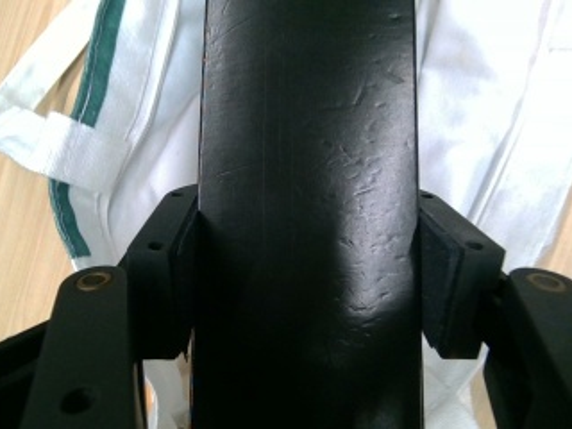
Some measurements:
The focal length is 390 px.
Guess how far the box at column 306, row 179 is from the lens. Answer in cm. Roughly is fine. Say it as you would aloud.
nine centimetres

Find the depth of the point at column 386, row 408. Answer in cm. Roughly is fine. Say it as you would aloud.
eight centimetres

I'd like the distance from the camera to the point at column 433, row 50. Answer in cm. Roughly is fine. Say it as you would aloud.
twenty centimetres

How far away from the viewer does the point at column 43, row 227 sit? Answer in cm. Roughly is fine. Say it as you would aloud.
twenty-seven centimetres

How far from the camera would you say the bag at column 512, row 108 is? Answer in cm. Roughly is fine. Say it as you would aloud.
nineteen centimetres

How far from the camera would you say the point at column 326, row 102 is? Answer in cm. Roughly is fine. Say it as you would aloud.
nine centimetres

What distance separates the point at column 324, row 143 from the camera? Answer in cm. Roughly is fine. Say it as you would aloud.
nine centimetres

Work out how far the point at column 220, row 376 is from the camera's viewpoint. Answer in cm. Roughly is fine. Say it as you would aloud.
eight centimetres

